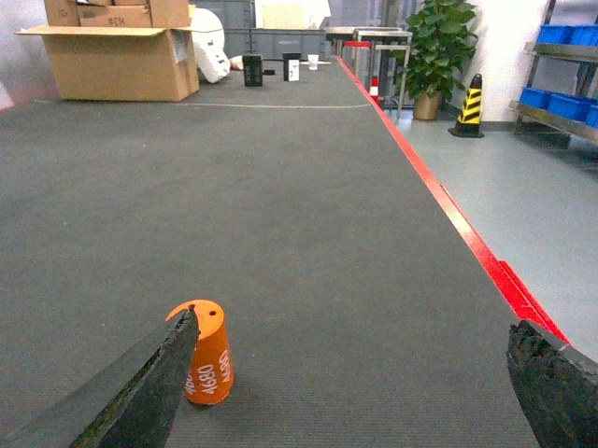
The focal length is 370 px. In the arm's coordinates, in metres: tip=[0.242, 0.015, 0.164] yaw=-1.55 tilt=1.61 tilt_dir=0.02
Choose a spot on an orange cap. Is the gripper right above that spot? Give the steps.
Orange cap: pixel (208, 355)
Spot straight below the gripper: below the image
Gap right in the image: about -0.084 m
Gap up in the image: about 0.127 m
Image right, in the arm's axes = (cos(yaw), sin(yaw)) = (cos(-1.55), sin(-1.55)) = (0.021, -1.000)
Image up, in the arm's axes = (-sin(yaw), cos(yaw)) = (1.000, 0.021)
Move = gap right * image right + gap up * image up = -0.084 * (0.021, -1.000) + 0.127 * (1.000, 0.021) = (0.125, 0.087) m
New position = tip + move = (0.242, 0.015) + (0.125, 0.087) = (0.367, 0.102) m
Distance to move = sqrt(0.125^2 + 0.087^2) = 0.152 m
Lined up (within 0.02 m)? 0.152 >= 0.02, so no
